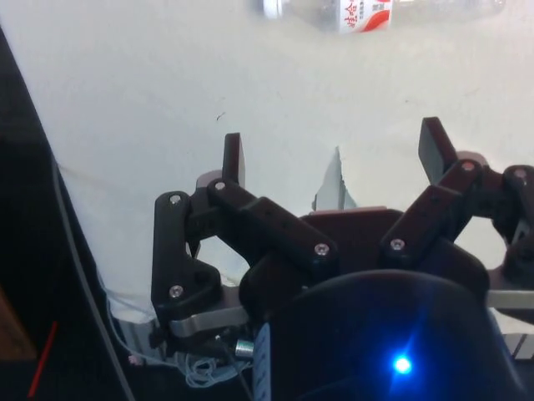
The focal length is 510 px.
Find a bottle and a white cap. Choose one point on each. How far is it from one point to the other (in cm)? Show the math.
Bottle: at (340, 16), depth ≈ 48.4 cm
White cap: at (275, 12), depth ≈ 49.5 cm
Offset across the image ≈ 6.1 cm
Depth offset = 49.5 - 48.4 = 1.1 cm
Straight-line distance = √(offset across the image² + depth offset²) = √(6.1² + 1.1²) = 6.2 cm
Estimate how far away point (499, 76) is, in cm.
59.1
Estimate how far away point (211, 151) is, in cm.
66.3
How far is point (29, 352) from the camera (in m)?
1.058
